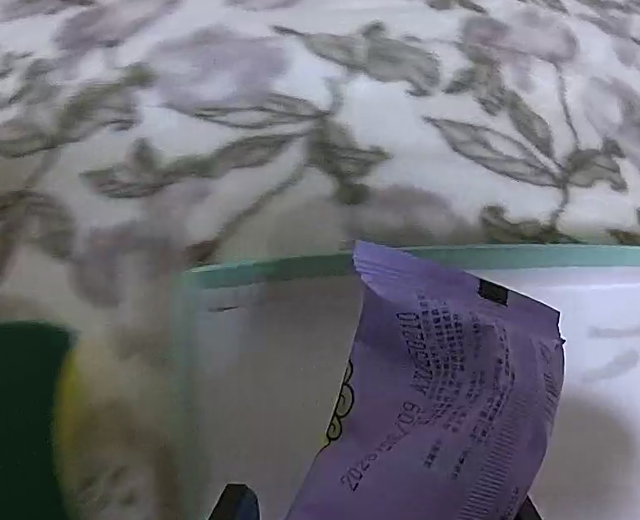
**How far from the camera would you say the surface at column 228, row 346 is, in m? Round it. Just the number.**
0.17

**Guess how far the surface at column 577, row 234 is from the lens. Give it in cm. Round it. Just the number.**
20

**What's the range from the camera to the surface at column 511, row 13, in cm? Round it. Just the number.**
25

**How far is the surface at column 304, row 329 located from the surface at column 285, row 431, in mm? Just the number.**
34

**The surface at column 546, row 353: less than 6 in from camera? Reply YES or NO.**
YES

